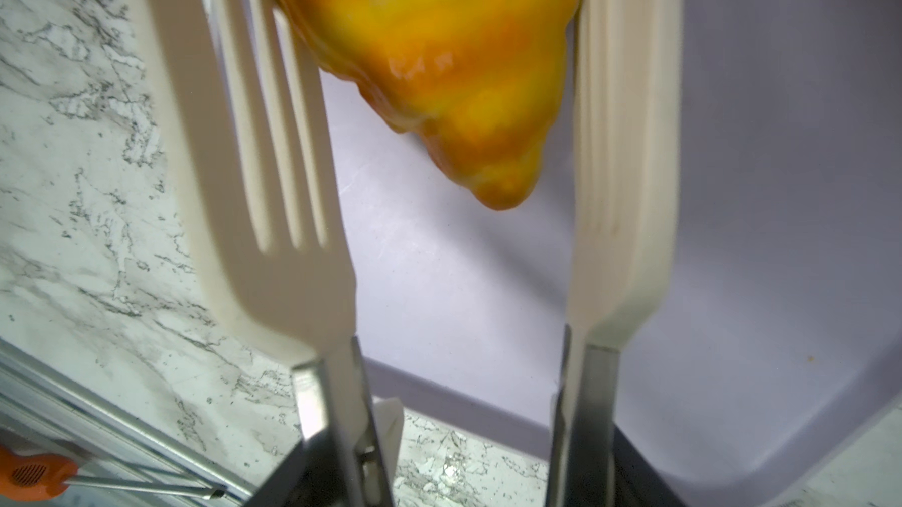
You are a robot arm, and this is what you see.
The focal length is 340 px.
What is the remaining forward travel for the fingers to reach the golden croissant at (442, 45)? 17 mm
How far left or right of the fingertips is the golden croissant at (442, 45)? Left: 4 mm
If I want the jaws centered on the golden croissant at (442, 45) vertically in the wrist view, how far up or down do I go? Up: 85 mm
